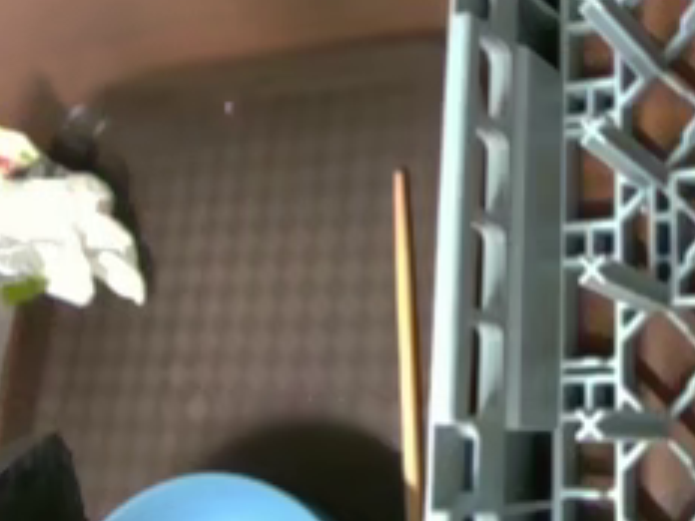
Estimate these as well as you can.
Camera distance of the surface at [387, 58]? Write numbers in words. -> Fifty-two centimetres
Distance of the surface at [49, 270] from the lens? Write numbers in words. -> Fifty-eight centimetres
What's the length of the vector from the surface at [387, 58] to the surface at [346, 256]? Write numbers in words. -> Eleven centimetres
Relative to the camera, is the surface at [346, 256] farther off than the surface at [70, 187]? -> No
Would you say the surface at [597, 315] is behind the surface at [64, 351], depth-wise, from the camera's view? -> No
